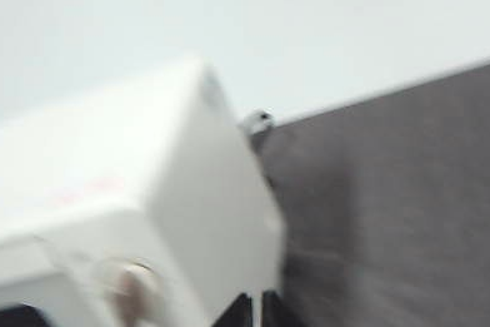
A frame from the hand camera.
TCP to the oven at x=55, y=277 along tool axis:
6.7 inches
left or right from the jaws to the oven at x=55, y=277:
left
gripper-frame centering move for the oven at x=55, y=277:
left by 4.4 inches, down by 3.8 inches
